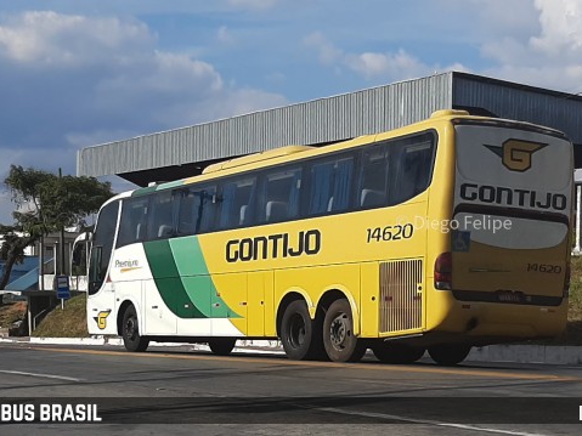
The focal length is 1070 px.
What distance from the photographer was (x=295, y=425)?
30.3 ft

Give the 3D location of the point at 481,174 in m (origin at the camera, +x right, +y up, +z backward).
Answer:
(2.88, 0.66, -16.15)

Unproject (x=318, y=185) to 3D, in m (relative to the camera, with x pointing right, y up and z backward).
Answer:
(0.48, 0.57, -18.50)

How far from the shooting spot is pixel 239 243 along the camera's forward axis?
20719mm

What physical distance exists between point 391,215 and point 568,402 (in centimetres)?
661

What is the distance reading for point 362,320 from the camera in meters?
17.1

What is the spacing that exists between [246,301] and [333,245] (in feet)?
10.6

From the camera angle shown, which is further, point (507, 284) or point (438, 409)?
point (507, 284)

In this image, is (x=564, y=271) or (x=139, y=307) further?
(x=139, y=307)

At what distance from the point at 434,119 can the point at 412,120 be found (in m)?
27.7

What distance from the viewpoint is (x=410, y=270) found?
53.4 feet

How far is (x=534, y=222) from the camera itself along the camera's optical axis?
1656cm

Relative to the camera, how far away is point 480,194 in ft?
52.8

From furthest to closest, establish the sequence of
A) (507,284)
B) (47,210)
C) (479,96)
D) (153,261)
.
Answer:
1. (47,210)
2. (479,96)
3. (153,261)
4. (507,284)

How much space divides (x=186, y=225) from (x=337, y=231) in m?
5.66

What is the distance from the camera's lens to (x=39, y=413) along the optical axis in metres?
10.8

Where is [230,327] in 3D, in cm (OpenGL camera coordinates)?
(-120, -216, -2119)

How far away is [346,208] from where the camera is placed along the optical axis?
1775cm

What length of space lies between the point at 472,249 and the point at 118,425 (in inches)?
304

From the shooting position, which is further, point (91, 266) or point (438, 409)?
point (91, 266)

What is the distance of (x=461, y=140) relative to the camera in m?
16.0

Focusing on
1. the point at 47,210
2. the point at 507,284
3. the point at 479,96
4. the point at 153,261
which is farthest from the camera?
the point at 47,210

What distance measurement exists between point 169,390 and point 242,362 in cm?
528
